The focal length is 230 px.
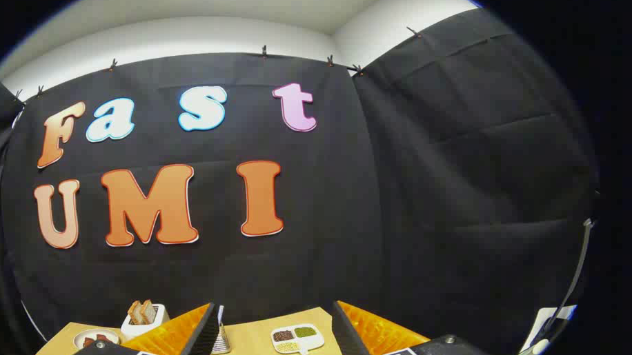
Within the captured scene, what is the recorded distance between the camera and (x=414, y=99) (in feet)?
2.88

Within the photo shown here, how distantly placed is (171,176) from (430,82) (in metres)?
1.10

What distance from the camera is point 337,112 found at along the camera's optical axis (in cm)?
105.5

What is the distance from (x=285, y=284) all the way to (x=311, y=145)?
2.106 feet

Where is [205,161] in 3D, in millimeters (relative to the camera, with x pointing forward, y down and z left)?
(730, -76, 383)

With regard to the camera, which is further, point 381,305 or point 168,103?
point 381,305

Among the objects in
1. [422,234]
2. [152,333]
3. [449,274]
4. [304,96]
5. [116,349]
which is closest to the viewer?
[116,349]

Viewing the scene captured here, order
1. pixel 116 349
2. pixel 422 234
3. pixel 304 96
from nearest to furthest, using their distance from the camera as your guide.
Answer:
pixel 116 349 → pixel 422 234 → pixel 304 96

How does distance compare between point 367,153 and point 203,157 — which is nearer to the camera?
point 203,157

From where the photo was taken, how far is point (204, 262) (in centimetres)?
64.4

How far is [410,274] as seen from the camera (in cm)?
81.3

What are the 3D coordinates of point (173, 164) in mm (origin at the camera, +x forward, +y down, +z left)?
(677, -71, 487)

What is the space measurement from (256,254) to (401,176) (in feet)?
2.26

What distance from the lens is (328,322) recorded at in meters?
0.65

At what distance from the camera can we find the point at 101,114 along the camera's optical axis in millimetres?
583

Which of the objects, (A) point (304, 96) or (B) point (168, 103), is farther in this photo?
(A) point (304, 96)

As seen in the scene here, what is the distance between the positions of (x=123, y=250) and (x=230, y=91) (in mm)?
826

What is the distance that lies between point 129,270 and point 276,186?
0.66m

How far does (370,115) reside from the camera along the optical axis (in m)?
1.09

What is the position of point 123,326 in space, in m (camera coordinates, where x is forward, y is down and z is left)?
(0.282, 0.412, 0.470)

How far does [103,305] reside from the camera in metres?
0.42

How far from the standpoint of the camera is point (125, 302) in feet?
1.54

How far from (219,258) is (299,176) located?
460mm
